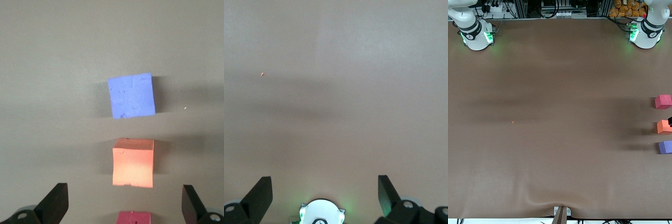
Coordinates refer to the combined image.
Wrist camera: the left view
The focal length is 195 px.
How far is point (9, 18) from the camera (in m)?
0.32
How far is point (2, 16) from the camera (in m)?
0.32
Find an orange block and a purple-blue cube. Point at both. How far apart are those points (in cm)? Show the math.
Orange block: at (133, 163), depth ≈ 29.3 cm
Purple-blue cube: at (131, 95), depth ≈ 26.9 cm
Difference in the image plane ≈ 9.9 cm
Depth difference = 29.3 - 26.9 = 2.4 cm
Straight-line distance = √(difference in the image plane² + depth difference²) = √(9.9² + 2.4²) = 10.2 cm
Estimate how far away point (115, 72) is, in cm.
32.3
